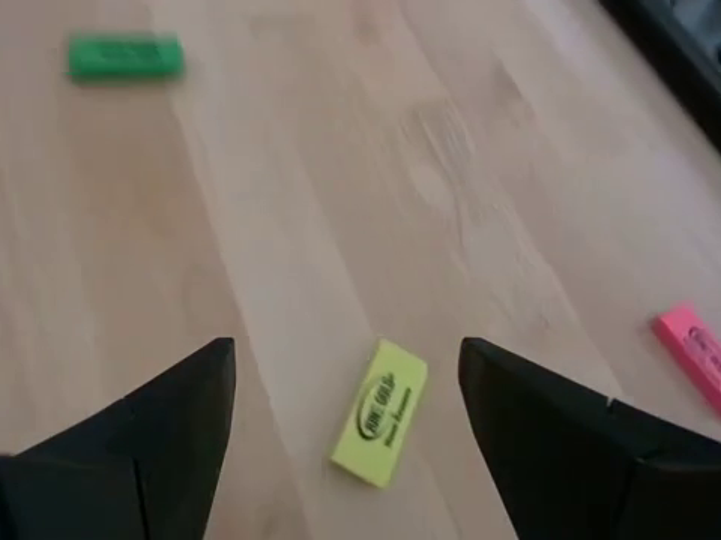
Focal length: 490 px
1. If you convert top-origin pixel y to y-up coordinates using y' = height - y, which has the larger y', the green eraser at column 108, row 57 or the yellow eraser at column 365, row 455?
the green eraser
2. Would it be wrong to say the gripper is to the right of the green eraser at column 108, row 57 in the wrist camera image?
no
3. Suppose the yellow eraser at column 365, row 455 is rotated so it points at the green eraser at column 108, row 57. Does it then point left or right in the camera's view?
left
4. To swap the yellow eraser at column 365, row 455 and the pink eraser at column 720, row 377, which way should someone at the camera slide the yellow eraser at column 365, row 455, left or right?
right
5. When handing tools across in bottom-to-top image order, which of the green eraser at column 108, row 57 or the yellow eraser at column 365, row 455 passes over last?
the green eraser
